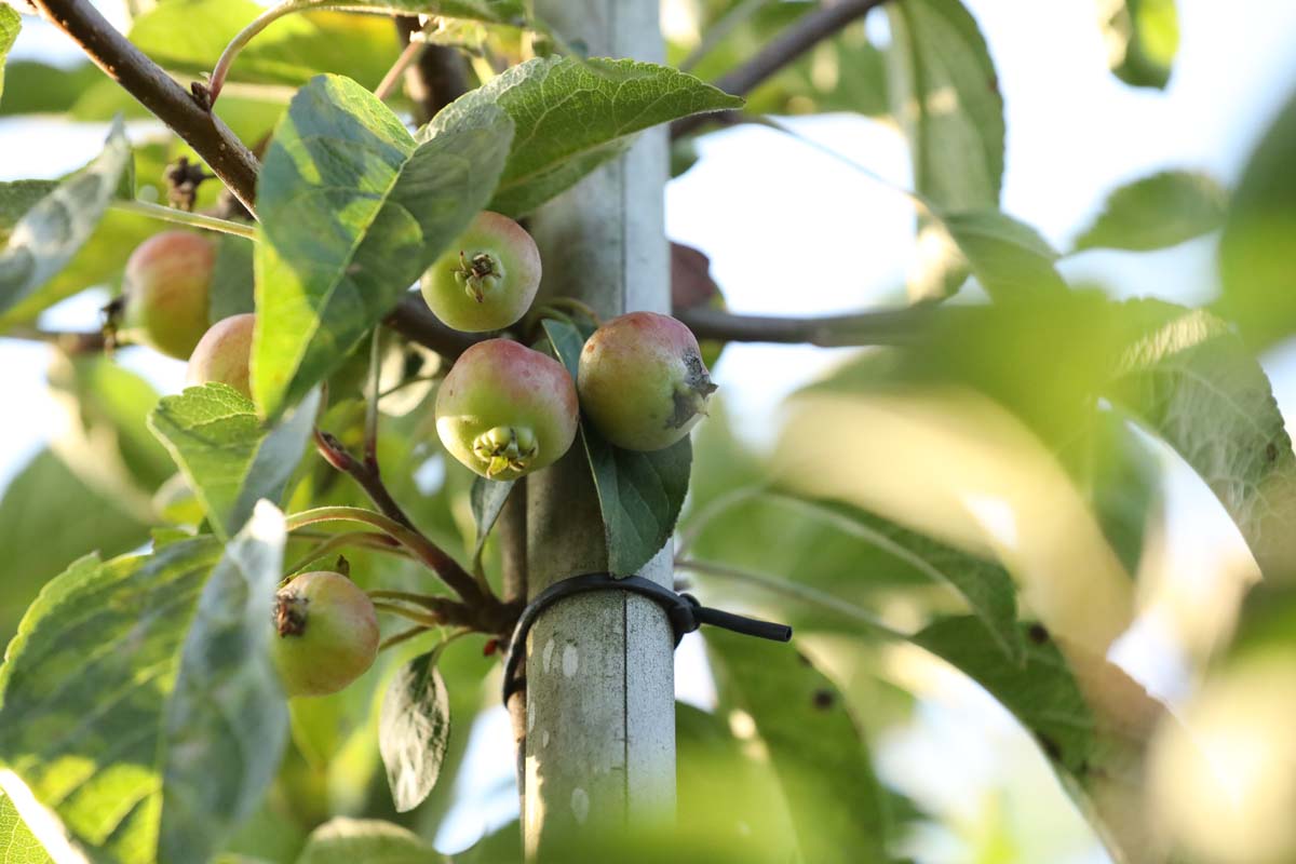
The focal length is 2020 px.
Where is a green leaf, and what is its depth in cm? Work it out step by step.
Location: (354, 223)
Edge pixels: (253, 391), (486, 104)
Size in pixels = sqrt((486 - 253)^2 + (391 - 104)^2) = 370 px
True size ≈ 7.4 cm
Distance = focal length * true size / size in pixels = 2020 * 7.4 / 370 = 40.4 cm
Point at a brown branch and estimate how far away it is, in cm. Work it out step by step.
Location: (811, 326)
Edge pixels: (676, 316), (926, 324)
Size in pixels = sqrt((926 - 676)^2 + (324 - 316)^2) = 250 px
True size ≈ 7.3 cm
Distance = focal length * true size / size in pixels = 2020 * 7.3 / 250 = 59.0 cm
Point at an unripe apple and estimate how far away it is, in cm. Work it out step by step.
Location: (507, 409)
Edge pixels: (436, 400), (578, 421)
Size in pixels = sqrt((578 - 436)^2 + (421 - 400)^2) = 144 px
True size ≈ 3.2 cm
Distance = focal length * true size / size in pixels = 2020 * 3.2 / 144 = 44.9 cm
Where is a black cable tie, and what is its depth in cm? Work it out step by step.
Location: (639, 585)
Edge pixels: (517, 622), (790, 628)
Size in pixels = sqrt((790 - 517)^2 + (628 - 622)^2) = 273 px
True size ≈ 6.5 cm
Distance = focal length * true size / size in pixels = 2020 * 6.5 / 273 = 48.1 cm
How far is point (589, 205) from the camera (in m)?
0.547
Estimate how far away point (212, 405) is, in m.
0.432
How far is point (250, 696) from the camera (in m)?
0.366
